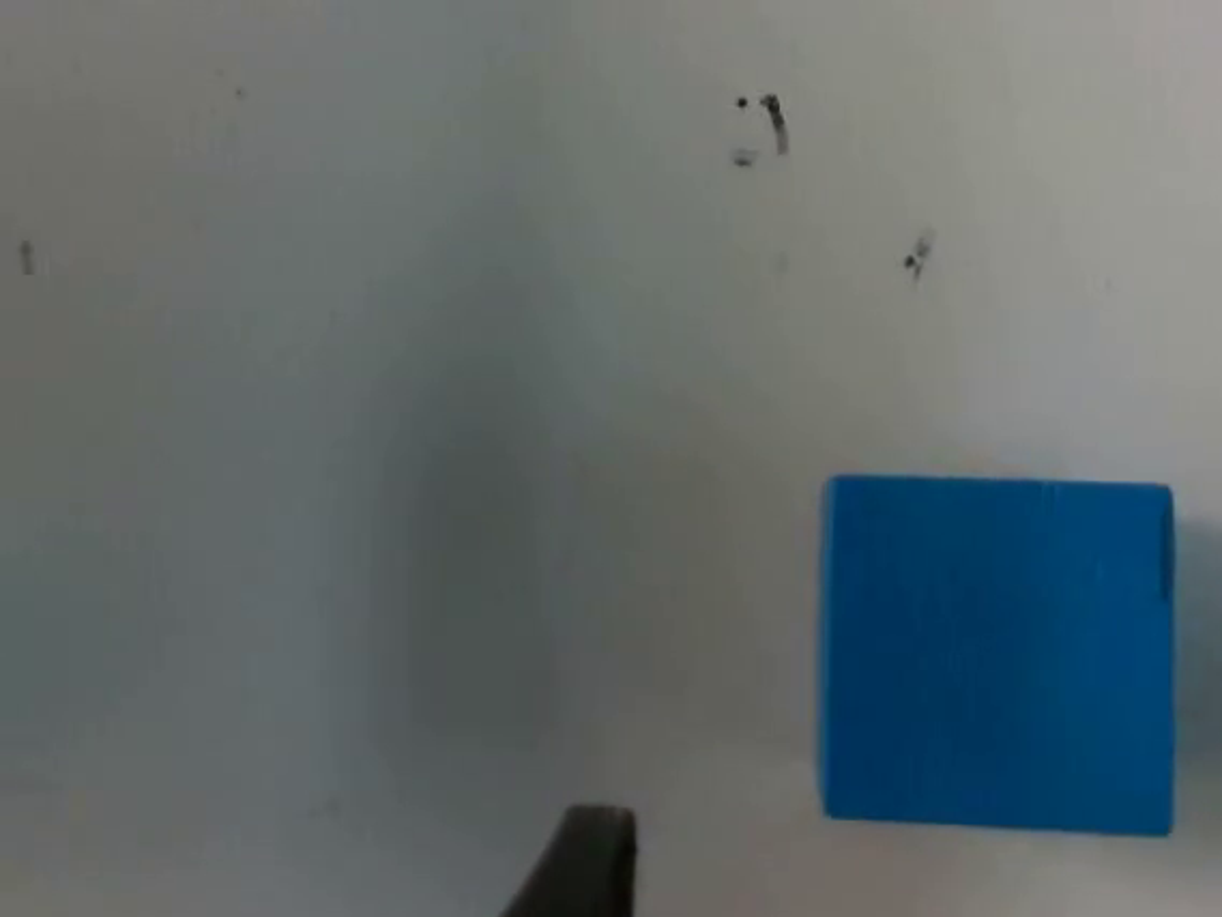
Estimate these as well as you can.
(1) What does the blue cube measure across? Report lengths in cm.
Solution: 4.9
